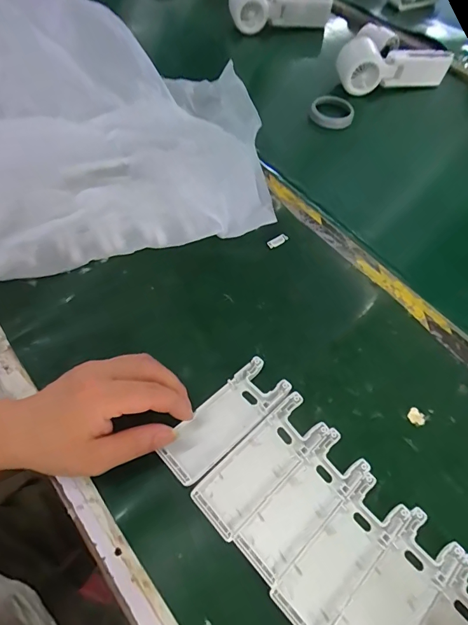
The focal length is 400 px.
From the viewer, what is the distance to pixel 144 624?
0.797 feet

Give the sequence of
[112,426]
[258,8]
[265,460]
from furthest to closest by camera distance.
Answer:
[258,8], [265,460], [112,426]

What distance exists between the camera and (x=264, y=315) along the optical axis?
354mm

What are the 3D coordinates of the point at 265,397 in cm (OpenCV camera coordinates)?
(2.4, 6.4, 30.0)

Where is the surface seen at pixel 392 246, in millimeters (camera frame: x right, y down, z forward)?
(440, -183, 1102)

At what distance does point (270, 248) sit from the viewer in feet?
1.331

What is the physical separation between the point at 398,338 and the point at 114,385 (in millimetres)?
246

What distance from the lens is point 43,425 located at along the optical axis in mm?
243

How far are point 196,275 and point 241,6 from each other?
0.530m

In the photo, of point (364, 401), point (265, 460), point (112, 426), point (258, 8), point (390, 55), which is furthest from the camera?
point (258, 8)

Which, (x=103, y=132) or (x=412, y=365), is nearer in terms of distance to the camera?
(x=412, y=365)

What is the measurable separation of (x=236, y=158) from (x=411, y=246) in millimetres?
852

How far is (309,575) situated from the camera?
0.260 metres

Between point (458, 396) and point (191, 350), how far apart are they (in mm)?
229

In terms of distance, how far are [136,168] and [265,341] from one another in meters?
0.221

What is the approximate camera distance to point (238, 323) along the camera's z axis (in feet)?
1.148

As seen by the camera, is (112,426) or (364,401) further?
(364,401)

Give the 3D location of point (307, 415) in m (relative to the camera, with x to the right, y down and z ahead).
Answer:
(0.057, 0.079, 0.307)

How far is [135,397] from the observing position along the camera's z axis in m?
0.256

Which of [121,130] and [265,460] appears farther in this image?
[121,130]

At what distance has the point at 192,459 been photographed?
27.6 cm

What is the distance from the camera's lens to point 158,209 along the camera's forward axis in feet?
1.282

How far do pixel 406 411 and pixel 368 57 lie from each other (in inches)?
19.45
